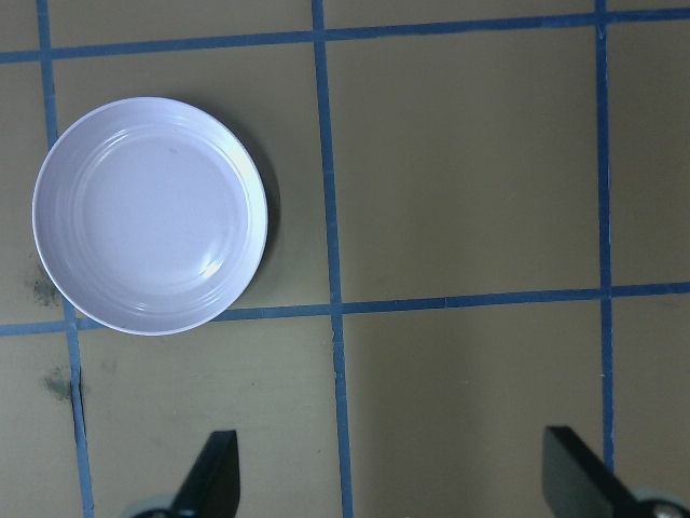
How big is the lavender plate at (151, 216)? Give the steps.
Real size ≈ 19.8 cm
Edge pixels: (149, 97), (149, 335)
Size in the image = 335 − 97 = 238 px
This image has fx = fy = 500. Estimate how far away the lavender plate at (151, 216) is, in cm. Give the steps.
Distance = focal length × real size ÷ size in the image = 500 × 19.8 ÷ 238 = 41.6 cm
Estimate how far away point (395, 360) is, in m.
0.448
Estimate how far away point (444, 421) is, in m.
0.451
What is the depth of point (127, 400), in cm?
45.3
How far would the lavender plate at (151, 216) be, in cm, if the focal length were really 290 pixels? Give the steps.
Distance = focal length × real size ÷ size in the image = 290 × 19.8 ÷ 238 = 24.1 cm
